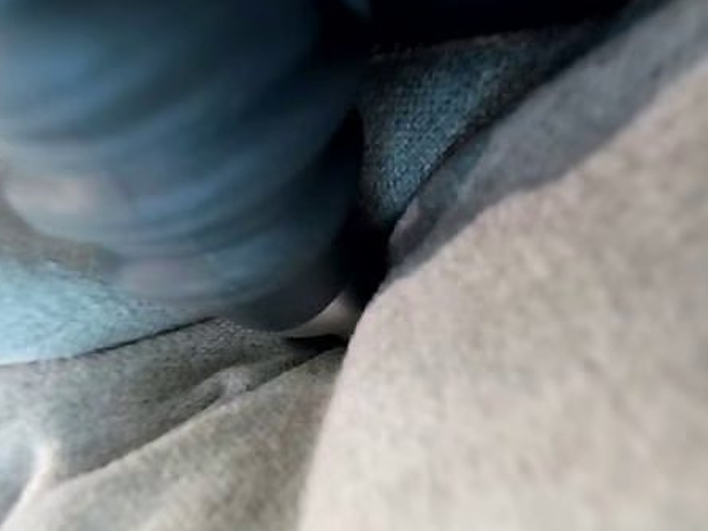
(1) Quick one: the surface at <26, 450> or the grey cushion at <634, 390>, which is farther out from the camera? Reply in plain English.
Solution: The more distant is the surface at <26, 450>.
